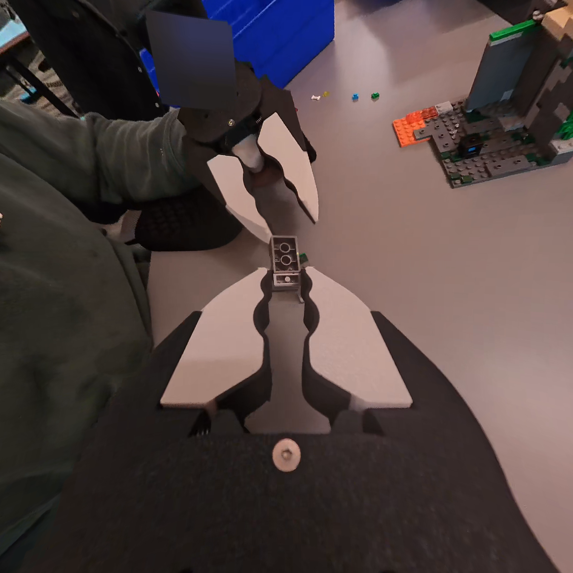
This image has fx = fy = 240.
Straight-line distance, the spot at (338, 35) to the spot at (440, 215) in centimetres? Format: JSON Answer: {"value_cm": 44.3}
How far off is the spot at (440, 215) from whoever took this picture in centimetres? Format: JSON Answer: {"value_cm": 24.4}
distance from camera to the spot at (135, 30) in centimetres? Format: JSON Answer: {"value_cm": 13.2}
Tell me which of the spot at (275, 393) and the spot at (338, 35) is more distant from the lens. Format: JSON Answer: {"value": "spot at (338, 35)"}
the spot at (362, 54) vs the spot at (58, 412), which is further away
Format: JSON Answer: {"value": "spot at (362, 54)"}
